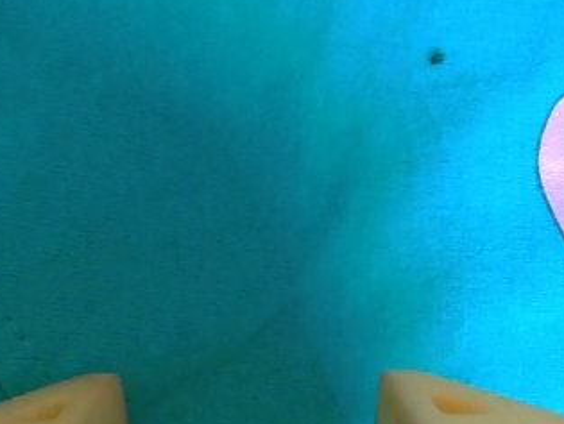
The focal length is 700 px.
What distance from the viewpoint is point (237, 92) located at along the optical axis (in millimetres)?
104

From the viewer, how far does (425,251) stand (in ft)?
0.364

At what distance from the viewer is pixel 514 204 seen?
0.114 metres

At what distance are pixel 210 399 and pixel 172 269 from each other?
20 mm

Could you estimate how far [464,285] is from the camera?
0.113m

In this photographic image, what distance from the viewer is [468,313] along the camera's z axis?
0.371 feet

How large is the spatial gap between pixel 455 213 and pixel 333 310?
2.4 centimetres

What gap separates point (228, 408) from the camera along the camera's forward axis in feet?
0.347

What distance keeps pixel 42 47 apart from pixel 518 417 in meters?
0.077

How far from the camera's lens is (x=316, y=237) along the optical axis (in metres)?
0.108

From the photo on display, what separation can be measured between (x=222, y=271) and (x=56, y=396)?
0.102ft

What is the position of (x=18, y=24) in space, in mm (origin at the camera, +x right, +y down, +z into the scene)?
(-37, -27, 94)

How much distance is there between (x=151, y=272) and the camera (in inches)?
4.00

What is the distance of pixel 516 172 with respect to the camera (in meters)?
0.114

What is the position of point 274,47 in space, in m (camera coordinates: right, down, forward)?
(-0.001, -0.025, 0.105)

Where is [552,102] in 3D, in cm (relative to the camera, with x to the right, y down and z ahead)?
(4.4, -1.8, 11.5)

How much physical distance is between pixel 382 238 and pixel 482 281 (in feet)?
0.059
